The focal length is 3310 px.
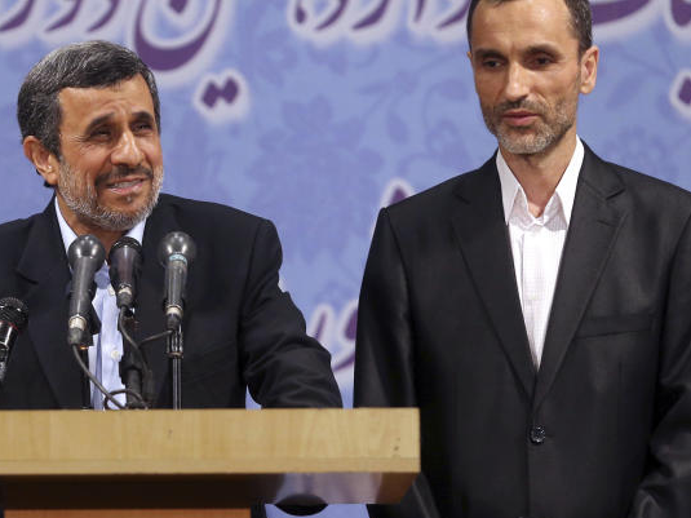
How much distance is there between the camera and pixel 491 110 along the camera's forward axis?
5.59 metres

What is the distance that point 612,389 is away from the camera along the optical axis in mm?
5293

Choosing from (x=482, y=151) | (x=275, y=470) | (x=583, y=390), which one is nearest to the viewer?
(x=275, y=470)

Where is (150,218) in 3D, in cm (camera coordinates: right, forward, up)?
(-34, 576, 7)

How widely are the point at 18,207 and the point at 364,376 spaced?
2.32 metres

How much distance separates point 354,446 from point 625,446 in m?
1.42

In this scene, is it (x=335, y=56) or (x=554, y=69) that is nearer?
(x=554, y=69)

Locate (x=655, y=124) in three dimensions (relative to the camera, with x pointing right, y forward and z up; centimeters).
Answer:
(72, 767, 31)

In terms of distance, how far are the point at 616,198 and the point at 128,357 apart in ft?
4.75

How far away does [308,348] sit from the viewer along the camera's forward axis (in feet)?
17.5

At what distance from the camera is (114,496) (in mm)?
4191

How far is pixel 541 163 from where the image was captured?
564 cm

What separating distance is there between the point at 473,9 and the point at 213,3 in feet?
7.13

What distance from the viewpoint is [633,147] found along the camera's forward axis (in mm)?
7664

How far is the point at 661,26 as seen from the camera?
775 cm

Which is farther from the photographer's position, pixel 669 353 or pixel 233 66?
pixel 233 66

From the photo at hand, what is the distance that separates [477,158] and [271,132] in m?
0.48

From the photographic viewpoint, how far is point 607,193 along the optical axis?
18.3 ft

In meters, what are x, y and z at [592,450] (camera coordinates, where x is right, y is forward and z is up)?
(0.39, 5.27, -0.30)

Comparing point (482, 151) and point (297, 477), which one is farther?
point (482, 151)

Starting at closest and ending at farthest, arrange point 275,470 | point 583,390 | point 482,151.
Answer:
1. point 275,470
2. point 583,390
3. point 482,151

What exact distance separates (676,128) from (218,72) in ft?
3.51

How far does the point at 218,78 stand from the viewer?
7.74m
